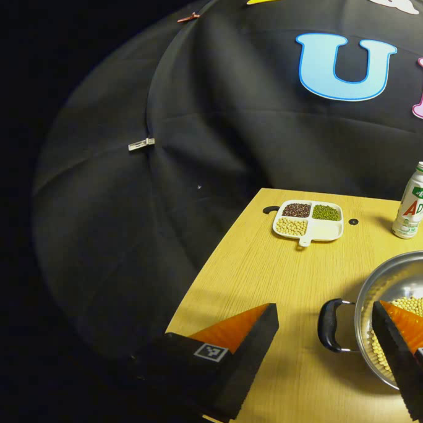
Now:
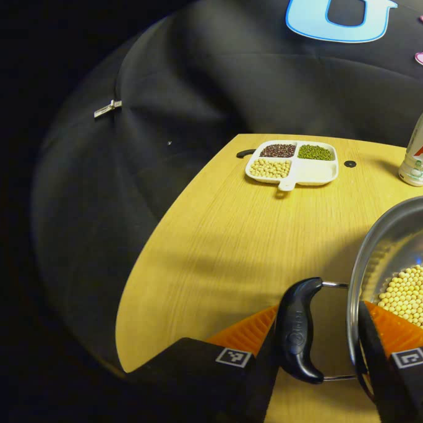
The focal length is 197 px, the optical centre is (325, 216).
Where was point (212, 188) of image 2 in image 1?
[246, 239]
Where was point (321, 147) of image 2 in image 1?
[331, 207]
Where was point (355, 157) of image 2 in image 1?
[358, 215]
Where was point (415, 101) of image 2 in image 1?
[412, 156]
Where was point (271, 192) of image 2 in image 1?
[293, 245]
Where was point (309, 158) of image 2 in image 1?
[321, 218]
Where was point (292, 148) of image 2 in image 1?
[307, 207]
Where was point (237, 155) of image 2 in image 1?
[264, 210]
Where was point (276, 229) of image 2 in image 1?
[297, 274]
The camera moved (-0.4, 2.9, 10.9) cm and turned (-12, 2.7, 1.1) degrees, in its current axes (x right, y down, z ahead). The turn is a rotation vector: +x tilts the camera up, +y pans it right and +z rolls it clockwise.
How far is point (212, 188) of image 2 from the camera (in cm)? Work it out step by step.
Match in image 1: (246, 239)
Lens distortion: too large to triangulate
Depth by eye ≈ 28.2 cm
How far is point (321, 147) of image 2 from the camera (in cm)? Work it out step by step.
Match in image 1: (331, 207)
Lens distortion: too large to triangulate
Depth by eye ≈ 40.1 cm
